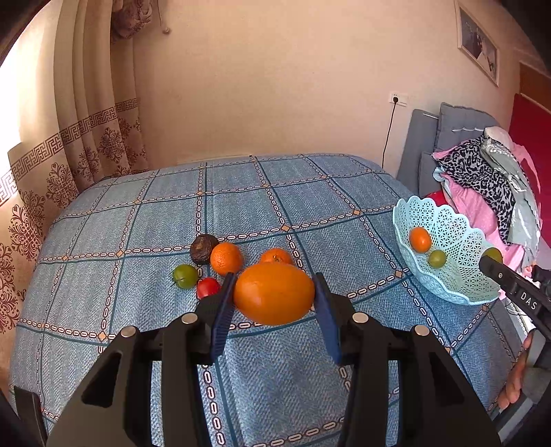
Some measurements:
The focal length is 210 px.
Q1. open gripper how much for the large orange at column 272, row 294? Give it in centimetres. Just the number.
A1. 4.2

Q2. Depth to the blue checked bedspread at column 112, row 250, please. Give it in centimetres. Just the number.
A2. 25.4

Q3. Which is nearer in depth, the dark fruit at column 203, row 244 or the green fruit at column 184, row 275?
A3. green fruit

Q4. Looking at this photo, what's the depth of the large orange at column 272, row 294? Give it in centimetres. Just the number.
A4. 9.9

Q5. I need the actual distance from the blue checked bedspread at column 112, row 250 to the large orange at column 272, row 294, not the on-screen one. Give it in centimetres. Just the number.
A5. 29.0

